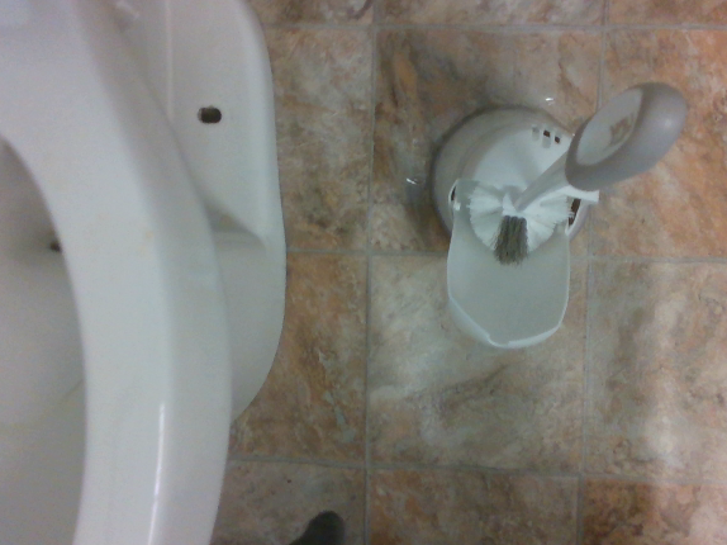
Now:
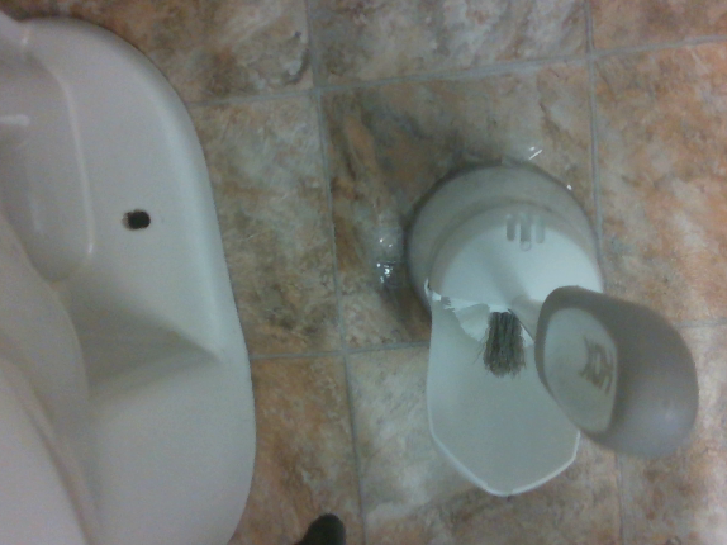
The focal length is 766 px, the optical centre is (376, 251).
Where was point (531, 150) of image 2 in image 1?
[546, 100]
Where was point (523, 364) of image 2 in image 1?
[526, 255]
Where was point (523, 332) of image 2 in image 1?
[528, 232]
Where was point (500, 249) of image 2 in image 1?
[526, 145]
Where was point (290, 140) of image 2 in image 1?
[346, 66]
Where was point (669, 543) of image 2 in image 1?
[621, 444]
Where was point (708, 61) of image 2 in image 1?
[698, 44]
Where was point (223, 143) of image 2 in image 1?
[289, 63]
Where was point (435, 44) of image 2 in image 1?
[479, 1]
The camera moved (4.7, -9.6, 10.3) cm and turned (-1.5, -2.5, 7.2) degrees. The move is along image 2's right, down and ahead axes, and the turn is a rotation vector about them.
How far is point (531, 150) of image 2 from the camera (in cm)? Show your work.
In image 1: (546, 100)
Lens distortion: small
With the camera's turn undone = (546, 100) rotated by (1.5, 2.5, -7.2) degrees = (560, 55)
Parallax in y = 55 - 150 = -95 px
Pixels from centre = 55 - 251 = -196 px
Depth = (focal length × move down - pixels from centre × move ahead) / parallax = (766 × (-9.6) - (-196) × 10.3) / (-95) = (-7353.6 - (-2018.8)) / (-95) = -5334.8 / (-95) = 56.2 cm
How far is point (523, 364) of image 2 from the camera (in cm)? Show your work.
In image 1: (526, 255)
Lens distortion: small
With the camera's turn undone = (526, 255) rotated by (1.5, 2.5, -7.2) degrees = (559, 214)
Parallax in y = 214 - 364 = -150 px
Pixels from centre = 214 - 251 = -37 px
Depth = (focal length × move down - pixels from centre × move ahead) / parallax = (766 × (-9.6) - (-37) × 10.3) / (-150) = (-7353.6 - (-381.1)) / (-150) = -6972.5 / (-150) = 46.5 cm
